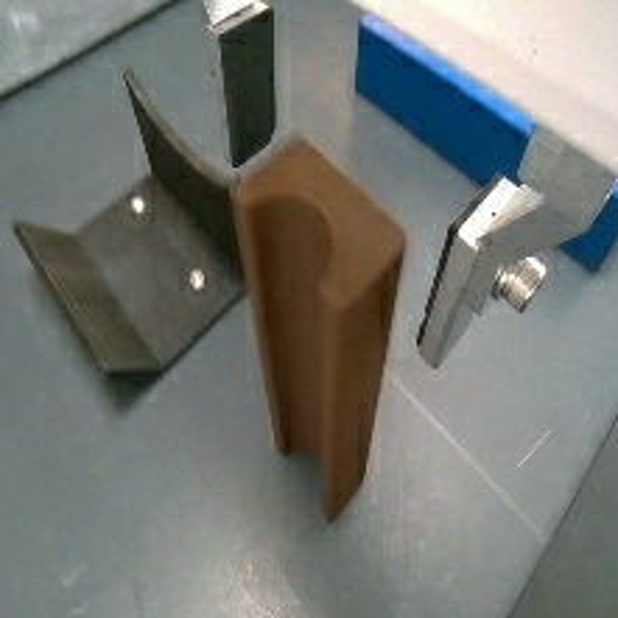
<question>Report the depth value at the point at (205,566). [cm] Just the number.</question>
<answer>22.6</answer>
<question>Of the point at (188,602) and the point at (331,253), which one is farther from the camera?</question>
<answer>point at (188,602)</answer>
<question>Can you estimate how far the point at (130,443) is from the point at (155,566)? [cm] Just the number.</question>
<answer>5.7</answer>
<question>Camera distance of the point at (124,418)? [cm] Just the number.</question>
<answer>26.4</answer>
